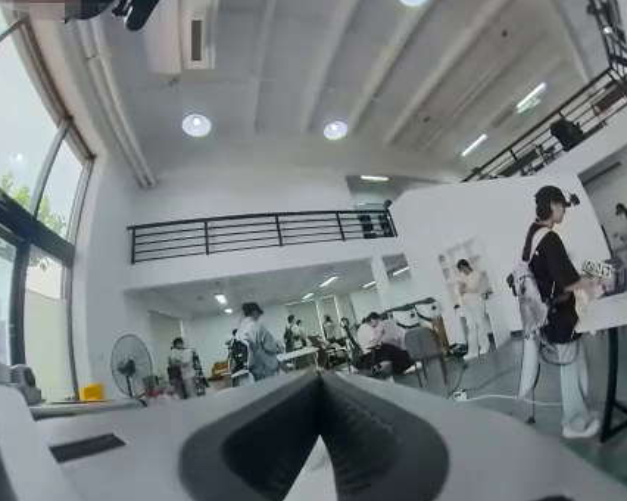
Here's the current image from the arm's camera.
The z-distance from the camera to the spot at (471,221) is 3.41 metres.
Along the optical axis, the spot at (376,155) lies beyond the spot at (414,279) by 1.66 metres.
Measured from the camera, the closer of the spot at (228,65) and the spot at (147,295) is the spot at (228,65).
